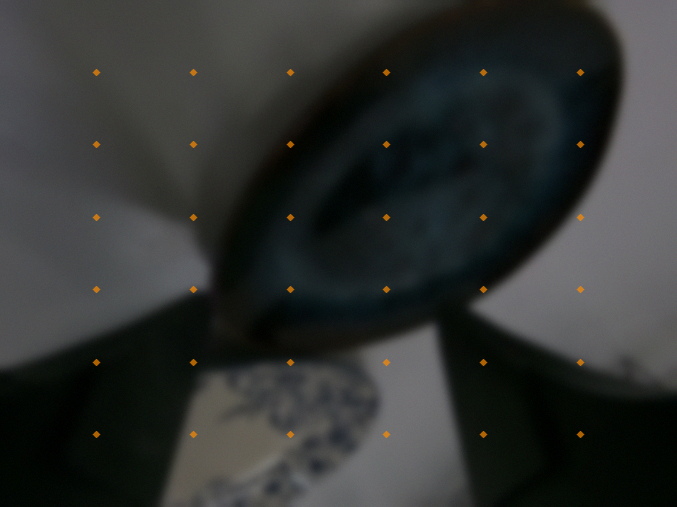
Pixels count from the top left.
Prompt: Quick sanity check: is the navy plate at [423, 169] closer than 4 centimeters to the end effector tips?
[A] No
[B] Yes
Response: A

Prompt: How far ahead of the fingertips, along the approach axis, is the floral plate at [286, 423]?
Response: 0.6 centimeters

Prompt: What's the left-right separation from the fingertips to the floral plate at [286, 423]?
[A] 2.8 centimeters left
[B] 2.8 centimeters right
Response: A

